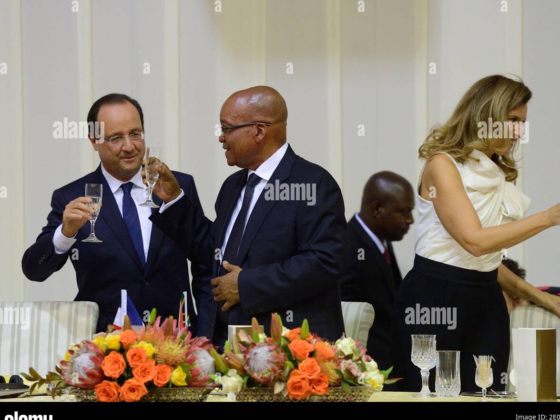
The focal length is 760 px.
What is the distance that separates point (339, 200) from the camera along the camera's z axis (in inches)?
110

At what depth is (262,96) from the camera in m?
2.92

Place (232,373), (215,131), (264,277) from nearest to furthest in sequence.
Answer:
1. (232,373)
2. (264,277)
3. (215,131)

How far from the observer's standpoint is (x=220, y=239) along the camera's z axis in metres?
2.91

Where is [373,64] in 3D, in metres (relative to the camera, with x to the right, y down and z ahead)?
(0.63, -0.98, 5.12)

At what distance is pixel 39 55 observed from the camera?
5.12 m

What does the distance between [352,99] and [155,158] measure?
2488 millimetres

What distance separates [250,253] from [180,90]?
2.51 metres

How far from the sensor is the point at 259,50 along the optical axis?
5.16 meters

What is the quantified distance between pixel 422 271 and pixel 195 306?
182cm

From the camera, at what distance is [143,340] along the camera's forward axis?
185 centimetres

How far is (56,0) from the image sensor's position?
5.16m

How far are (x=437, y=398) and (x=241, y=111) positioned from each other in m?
1.33

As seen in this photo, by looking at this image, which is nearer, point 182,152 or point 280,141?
point 280,141

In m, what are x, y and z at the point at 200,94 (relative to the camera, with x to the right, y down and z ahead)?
(-0.52, -0.77, 5.07)

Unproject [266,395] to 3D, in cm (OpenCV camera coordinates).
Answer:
(-3, 44, 178)

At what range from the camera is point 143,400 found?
1783 millimetres

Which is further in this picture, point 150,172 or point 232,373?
point 150,172

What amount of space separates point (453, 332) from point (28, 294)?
10.9 feet

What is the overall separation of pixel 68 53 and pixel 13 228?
1225 mm

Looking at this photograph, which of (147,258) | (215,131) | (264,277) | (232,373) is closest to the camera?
(232,373)
